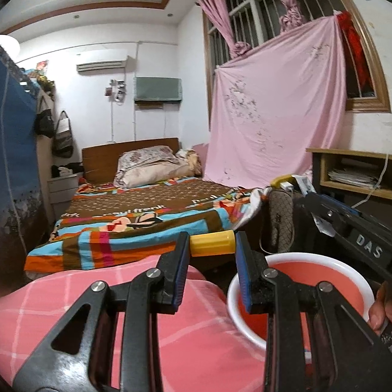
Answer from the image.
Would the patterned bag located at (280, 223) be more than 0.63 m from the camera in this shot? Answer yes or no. Yes.
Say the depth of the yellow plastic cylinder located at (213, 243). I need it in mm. 111 mm.
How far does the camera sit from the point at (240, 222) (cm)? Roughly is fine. 82 cm.
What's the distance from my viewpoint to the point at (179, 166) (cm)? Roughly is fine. 221 cm.
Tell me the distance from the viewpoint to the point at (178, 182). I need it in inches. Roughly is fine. 76 in.
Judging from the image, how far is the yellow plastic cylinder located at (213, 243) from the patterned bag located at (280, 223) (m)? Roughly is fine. 0.84 m.
